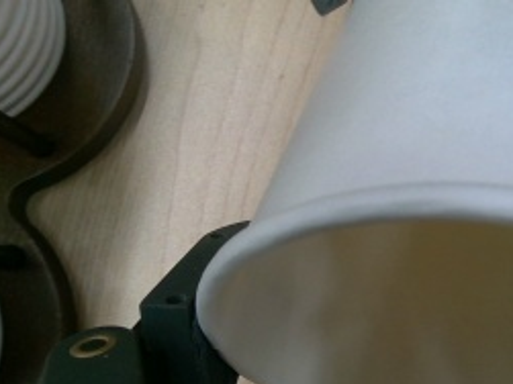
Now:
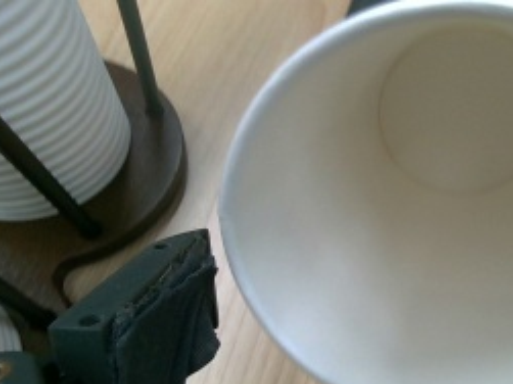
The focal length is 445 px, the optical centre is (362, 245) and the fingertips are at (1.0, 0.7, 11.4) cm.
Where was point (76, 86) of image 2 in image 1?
out of view
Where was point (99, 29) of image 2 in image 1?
out of view
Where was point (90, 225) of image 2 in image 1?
[38, 141]
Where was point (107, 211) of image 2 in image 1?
[54, 121]
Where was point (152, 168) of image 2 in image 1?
[101, 56]
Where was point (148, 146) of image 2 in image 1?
[90, 27]
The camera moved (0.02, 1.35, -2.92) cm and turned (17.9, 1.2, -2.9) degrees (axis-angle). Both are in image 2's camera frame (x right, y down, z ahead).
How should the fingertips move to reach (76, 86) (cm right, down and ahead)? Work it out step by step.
Same point in image 1: out of view, so can't triangulate
Estimated depth ≈ 14.7 cm
Right of the camera = (x − centre x) × depth / focal length = (76 − 362) × 14.7 / 445 = -9.4 cm
Down from the camera = (y − centre y) × depth / focal length = (86 − 245) × 14.7 / 445 = -5.3 cm
From the fingertips = (right, down, depth) − fingertips = (-9.4, -5.3, 14.7) − (1.0, 0.7, 11.4) = (-10.4, -6.0, 3.3) cm
Is that point where the fingertips would close? no
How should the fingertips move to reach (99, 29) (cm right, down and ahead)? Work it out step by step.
Same point in image 1: out of view, so can't triangulate
Estimated depth ≈ 23.3 cm
Right of the camera ≈ -13.9 cm
Down from the camera ≈ -11.4 cm
From the fingertips = (right, down, depth) − fingertips = (-13.9, -11.4, 23.3) − (1.0, 0.7, 11.4) = (-14.9, -12.1, 11.9) cm
Is that point where the fingertips would close? no
